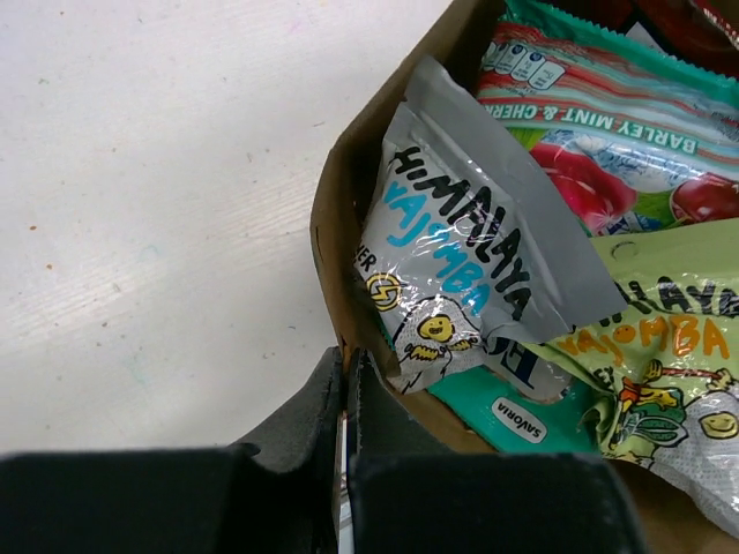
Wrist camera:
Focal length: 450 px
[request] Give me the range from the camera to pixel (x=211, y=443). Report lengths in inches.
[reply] Approximately 13.9 in.
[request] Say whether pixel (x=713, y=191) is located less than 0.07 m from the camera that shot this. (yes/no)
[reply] No.
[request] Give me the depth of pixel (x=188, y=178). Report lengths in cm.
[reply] Approximately 35.4 cm.
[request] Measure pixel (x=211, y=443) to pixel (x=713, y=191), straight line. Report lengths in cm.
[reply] Approximately 35.4 cm.
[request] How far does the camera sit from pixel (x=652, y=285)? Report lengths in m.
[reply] Approximately 0.136 m.
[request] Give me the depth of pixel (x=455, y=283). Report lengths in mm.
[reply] Approximately 143 mm.
